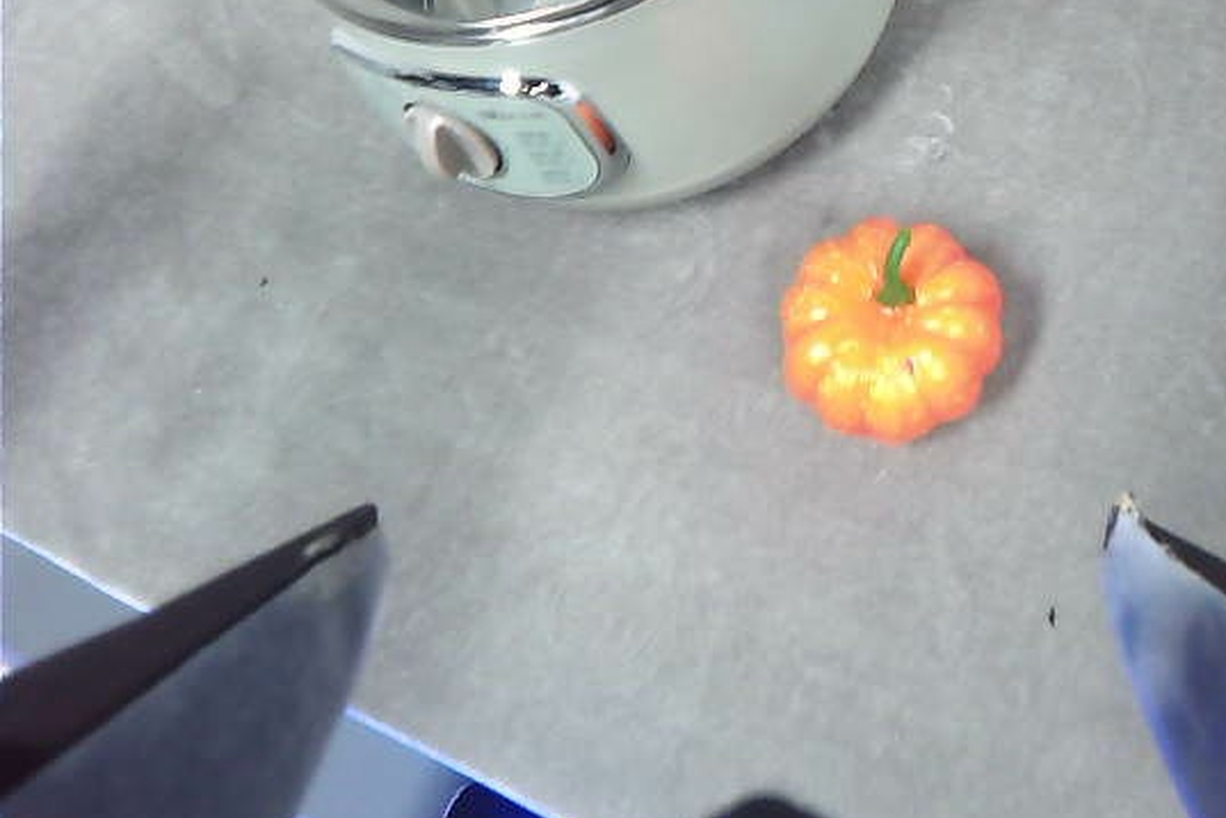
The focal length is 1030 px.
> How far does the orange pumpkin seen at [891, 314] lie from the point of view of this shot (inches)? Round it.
14 in
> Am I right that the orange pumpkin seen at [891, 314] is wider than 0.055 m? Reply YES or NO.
YES
